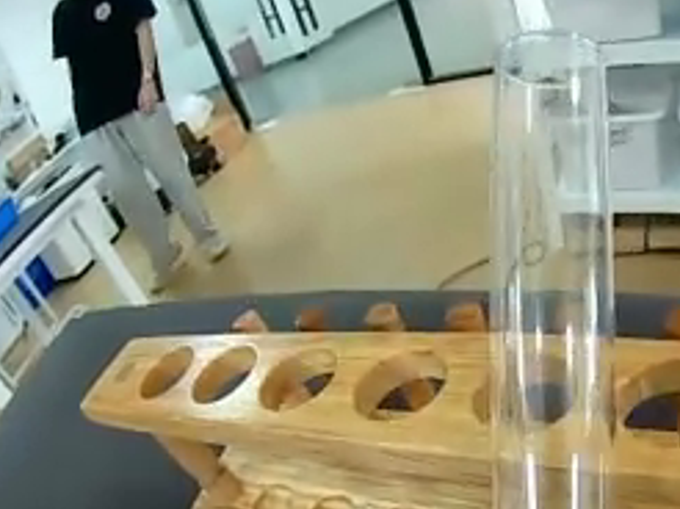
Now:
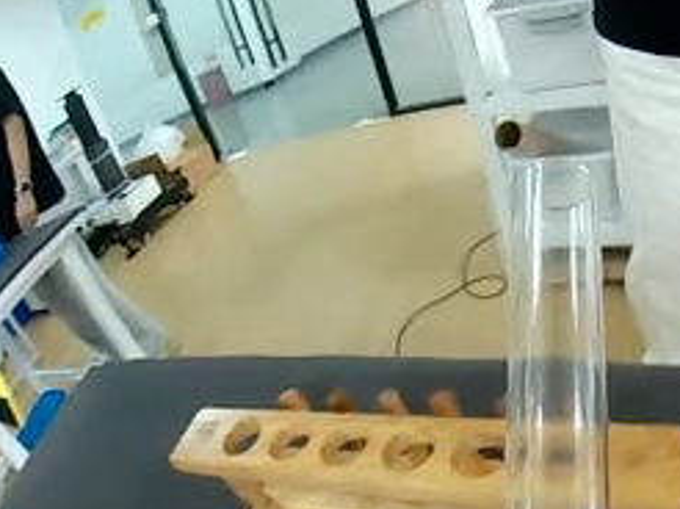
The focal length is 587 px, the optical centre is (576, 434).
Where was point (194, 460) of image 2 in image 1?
[111, 407]
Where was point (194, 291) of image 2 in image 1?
[219, 260]
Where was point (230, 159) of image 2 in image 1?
[260, 128]
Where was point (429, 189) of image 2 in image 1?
[465, 157]
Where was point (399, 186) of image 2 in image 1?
[433, 154]
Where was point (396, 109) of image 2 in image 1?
[430, 78]
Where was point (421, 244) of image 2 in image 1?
[455, 212]
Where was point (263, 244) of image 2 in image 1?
[291, 212]
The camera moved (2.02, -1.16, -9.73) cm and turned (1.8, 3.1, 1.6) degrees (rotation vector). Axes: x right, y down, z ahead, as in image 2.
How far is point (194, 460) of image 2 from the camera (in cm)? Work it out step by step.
Same point in image 1: (111, 407)
Lens distortion: too large to triangulate
Estimated depth: about 23.4 cm
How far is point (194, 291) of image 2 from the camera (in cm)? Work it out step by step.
Same point in image 1: (219, 260)
Lens distortion: too large to triangulate
Estimated depth: about 210.4 cm
